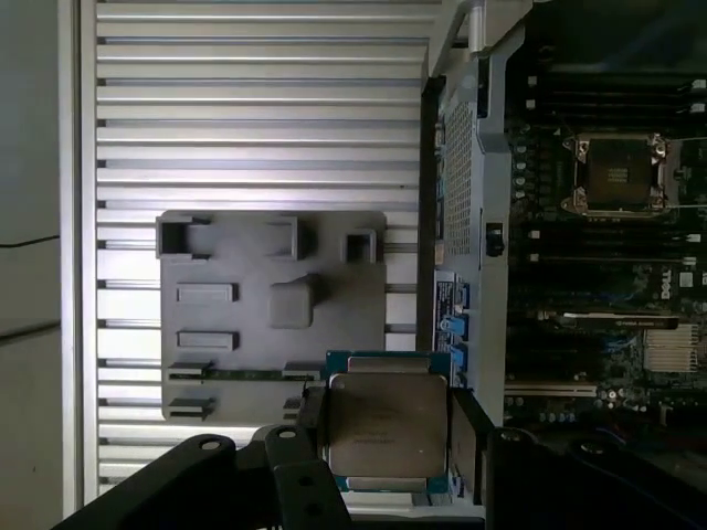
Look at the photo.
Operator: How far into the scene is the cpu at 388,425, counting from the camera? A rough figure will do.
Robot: 6in.
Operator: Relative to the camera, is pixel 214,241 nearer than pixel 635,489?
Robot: No.
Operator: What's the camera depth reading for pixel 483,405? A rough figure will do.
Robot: 10in.
